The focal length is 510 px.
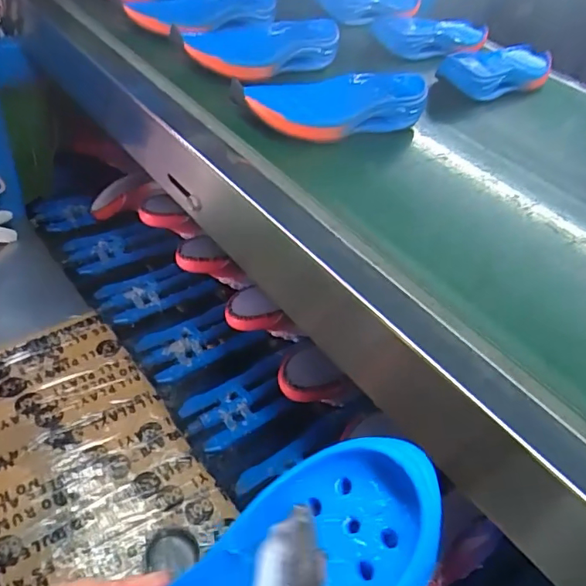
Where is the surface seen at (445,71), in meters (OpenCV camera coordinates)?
(0.203, -0.295, 0.674)

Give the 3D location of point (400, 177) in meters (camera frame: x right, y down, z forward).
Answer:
(0.113, -0.122, 0.532)

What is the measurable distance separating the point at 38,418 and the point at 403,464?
22.98 inches

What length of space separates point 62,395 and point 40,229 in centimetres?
41.8

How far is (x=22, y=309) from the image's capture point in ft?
2.903

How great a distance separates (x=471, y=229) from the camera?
1.554ft

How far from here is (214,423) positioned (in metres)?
0.736

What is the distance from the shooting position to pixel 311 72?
672mm

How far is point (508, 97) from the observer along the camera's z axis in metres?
0.723

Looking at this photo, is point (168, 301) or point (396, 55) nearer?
point (396, 55)

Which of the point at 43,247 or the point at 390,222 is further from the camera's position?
the point at 43,247

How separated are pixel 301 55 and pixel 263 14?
0.136 metres

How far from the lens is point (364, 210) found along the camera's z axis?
0.468 metres

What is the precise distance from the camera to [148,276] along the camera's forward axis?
36.30 inches

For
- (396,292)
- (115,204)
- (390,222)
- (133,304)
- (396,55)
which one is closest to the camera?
(396,292)

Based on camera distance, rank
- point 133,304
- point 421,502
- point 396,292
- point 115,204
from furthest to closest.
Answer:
point 115,204
point 133,304
point 396,292
point 421,502

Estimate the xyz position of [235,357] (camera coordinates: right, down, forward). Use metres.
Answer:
(-0.098, 0.110, 0.864)

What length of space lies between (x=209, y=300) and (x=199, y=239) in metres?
0.120

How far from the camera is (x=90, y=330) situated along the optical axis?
0.773m

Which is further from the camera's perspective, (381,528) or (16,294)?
(16,294)

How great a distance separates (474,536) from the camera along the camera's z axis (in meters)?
0.622

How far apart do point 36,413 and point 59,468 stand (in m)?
0.088

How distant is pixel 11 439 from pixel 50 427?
0.046 metres
